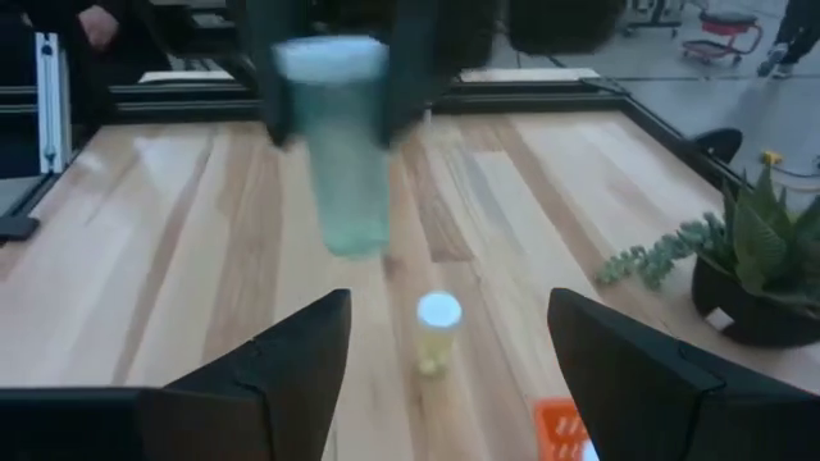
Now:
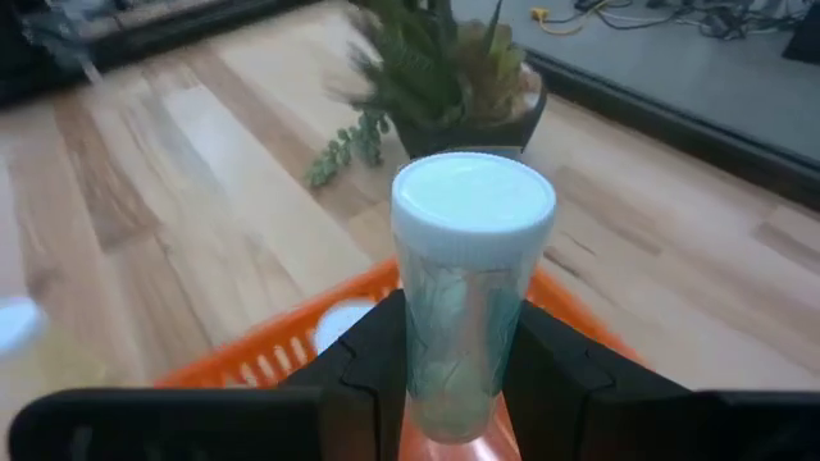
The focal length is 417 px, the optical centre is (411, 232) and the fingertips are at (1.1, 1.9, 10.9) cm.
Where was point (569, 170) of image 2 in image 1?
out of view
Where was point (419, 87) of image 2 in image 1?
[761, 261]
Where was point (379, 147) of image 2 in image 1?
[663, 276]
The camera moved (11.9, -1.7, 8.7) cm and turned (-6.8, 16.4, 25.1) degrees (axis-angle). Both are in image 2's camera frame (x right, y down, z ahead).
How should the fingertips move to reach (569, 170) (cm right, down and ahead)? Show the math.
Same point in image 1: out of view, so can't triangulate
Depth by eye ~ 29.3 cm
Right of the camera = (x - centre x) * depth / focal length = (569 - 411) * 29.3 / 417 = 11.1 cm
Down from the camera = (y - centre y) * depth / focal length = (170 - 232) * 29.3 / 417 = -4.4 cm
From the fingertips = (right, down, depth) - fingertips = (11.1, -4.4, 29.3) - (1.1, 1.9, 10.9) = (10.0, -6.3, 18.4) cm
Between the fingers? no
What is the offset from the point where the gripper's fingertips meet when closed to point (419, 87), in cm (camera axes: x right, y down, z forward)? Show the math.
Same point in image 1: (761, 261)
Lens distortion: small
Without the rotation = (761, 261) rotated by (6.8, -16.4, -25.1) degrees = (573, 106)
Parallax in x = 573 - 419 = 154 px
Pixels from centre = 573 - 411 = 162 px
Depth = (focal length * move right - pixels from centre * move ahead) / parallax = (417 * 11.9 - 162 * 8.7) / 154 = (4962.3 - 1409.4) / 154 = 3552.9 / 154 = 23.1 cm
Right of the camera = (x - centre x) * depth / focal length = (419 - 411) * 23.1 / 417 = 0.4 cm
Down from the camera = (y - centre y) * depth / focal length = (87 - 232) * 23.1 / 417 = -8.0 cm
From the fingertips = (right, down, depth) - fingertips = (0.4, -8.0, 23.1) - (1.1, 1.9, 10.9) = (-0.7, -9.9, 12.2) cm
Between the fingers? no
